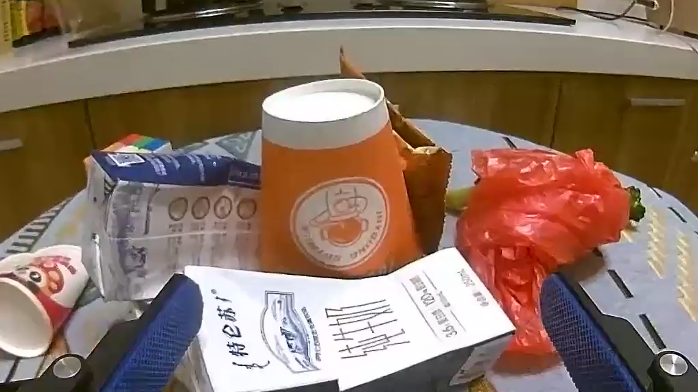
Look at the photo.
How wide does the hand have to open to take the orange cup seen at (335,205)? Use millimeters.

Looks like 61 millimeters.

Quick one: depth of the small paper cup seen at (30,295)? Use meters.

Depth: 0.164 meters.

